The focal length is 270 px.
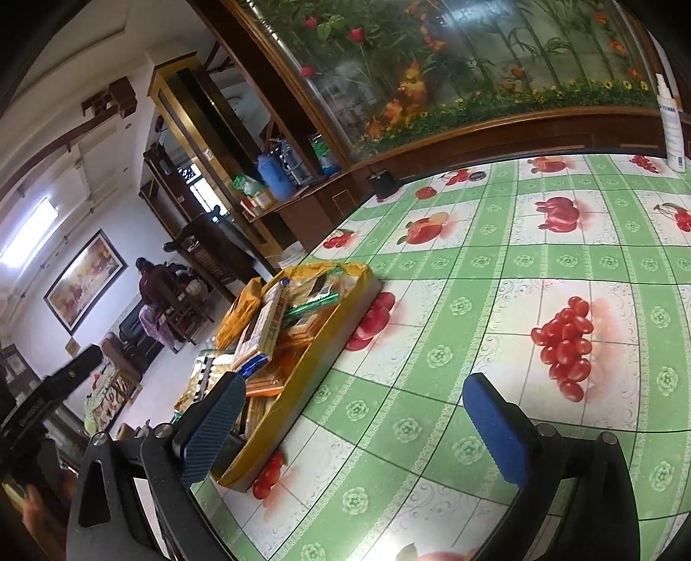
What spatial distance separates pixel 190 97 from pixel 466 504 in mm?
2641

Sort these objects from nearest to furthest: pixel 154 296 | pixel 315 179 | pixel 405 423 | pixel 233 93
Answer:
pixel 405 423 → pixel 315 179 → pixel 154 296 → pixel 233 93

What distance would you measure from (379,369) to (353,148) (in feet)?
4.660

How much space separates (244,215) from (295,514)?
7.450 feet

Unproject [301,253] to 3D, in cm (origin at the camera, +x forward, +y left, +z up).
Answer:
(195.2, 37.8, 32.6)

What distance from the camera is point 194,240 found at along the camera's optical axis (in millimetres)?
986

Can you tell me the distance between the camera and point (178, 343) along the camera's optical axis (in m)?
2.993

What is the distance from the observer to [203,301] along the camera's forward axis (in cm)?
309.0

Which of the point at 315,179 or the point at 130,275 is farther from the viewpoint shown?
the point at 130,275

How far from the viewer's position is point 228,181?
6.083 feet

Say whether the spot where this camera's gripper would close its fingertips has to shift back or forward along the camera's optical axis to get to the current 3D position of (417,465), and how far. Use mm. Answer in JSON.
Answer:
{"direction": "forward", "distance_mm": 22}

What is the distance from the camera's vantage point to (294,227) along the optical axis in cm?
175.1

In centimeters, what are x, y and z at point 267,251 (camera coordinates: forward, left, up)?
(231.1, 76.5, 41.9)

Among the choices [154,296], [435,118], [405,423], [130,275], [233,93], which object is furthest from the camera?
[130,275]

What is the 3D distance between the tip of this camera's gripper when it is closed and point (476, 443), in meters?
0.100

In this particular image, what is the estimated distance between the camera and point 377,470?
0.162 meters

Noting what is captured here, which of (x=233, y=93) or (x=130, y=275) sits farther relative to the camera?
(x=130, y=275)

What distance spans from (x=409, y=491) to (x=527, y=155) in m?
0.570

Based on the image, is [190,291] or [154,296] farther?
[190,291]

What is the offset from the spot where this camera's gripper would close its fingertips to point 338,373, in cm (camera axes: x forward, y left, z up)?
(12.9, 1.5, -3.9)

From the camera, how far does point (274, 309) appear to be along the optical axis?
0.864 ft

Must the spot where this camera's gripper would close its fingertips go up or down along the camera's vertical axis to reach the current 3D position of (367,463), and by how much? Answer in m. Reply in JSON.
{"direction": "down", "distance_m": 0.087}

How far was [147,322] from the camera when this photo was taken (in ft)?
8.434

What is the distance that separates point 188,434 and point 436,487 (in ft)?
0.485

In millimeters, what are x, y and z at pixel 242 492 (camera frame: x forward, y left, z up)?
(188, 106, -187)

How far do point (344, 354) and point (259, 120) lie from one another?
4966 millimetres

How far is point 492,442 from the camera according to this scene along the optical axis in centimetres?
7.3
